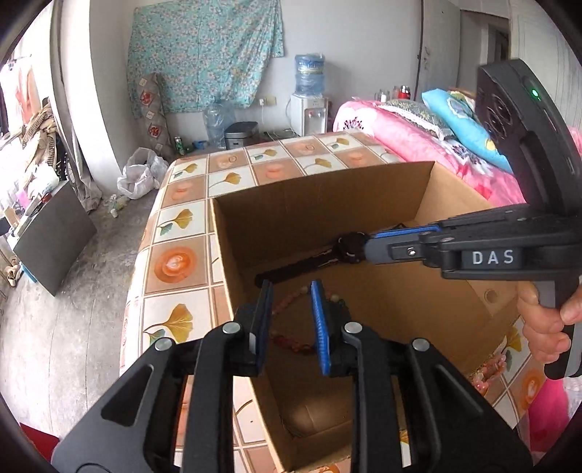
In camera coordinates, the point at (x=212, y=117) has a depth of 1.57 m.
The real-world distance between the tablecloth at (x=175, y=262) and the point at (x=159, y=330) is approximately 0.11 m.
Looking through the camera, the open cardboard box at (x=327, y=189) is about 0.24 m away.
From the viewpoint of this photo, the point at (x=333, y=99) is 1.88 m away.
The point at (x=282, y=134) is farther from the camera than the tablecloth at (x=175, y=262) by 1.60 m.
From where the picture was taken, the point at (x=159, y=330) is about 0.21 m away.
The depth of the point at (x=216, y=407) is 0.04 m.
